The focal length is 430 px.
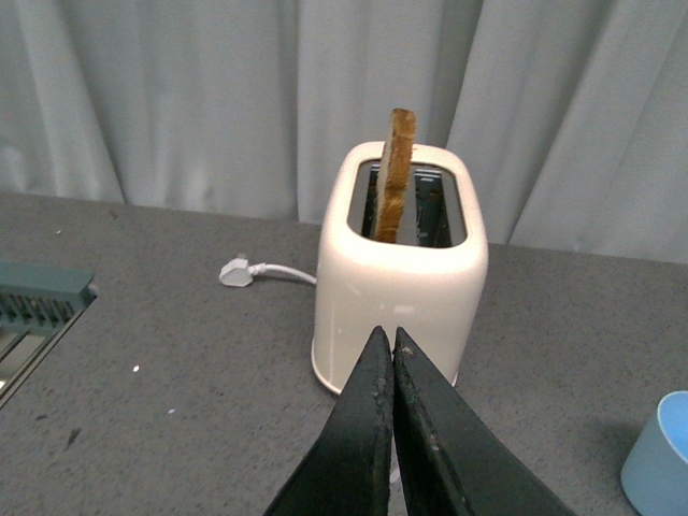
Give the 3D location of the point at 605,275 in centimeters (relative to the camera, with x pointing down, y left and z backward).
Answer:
(1.5, -35.5, -57.7)

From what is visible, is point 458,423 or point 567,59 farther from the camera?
point 567,59

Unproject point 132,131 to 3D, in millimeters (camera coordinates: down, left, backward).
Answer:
(-188, 298, -603)

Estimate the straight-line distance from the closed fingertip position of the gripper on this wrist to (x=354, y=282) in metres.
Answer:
0.205

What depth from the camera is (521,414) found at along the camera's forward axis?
0.392 m

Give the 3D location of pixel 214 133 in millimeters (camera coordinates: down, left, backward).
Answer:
(-177, 174, -578)

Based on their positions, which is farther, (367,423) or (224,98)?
(224,98)

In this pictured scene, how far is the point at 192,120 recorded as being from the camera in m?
0.579

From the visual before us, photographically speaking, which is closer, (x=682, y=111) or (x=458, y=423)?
(x=458, y=423)

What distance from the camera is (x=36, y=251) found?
55.7 cm

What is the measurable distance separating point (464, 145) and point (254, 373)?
14.27 inches

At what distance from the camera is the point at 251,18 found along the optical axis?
484 mm

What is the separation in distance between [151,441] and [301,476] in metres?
0.349

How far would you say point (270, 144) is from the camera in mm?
578

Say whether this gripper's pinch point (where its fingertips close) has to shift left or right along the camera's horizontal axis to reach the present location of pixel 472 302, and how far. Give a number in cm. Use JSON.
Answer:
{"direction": "right", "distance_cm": 8.8}

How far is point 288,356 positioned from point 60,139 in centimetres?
47.5

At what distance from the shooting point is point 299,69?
51.1 centimetres

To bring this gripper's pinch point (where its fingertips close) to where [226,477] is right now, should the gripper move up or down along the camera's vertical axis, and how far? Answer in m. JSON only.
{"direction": "down", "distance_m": 0.144}

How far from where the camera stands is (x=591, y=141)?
0.502 m

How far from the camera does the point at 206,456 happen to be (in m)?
0.343

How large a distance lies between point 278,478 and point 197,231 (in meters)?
0.385

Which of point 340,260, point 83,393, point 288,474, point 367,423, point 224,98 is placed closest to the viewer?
point 367,423

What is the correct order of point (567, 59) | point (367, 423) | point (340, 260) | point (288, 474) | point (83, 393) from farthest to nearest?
point (567, 59)
point (83, 393)
point (288, 474)
point (340, 260)
point (367, 423)

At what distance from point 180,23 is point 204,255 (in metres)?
0.281

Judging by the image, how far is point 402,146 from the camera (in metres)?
0.283

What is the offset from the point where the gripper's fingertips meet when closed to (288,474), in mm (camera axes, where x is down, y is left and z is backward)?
(143, 52, -233)

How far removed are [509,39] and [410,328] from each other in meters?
0.339
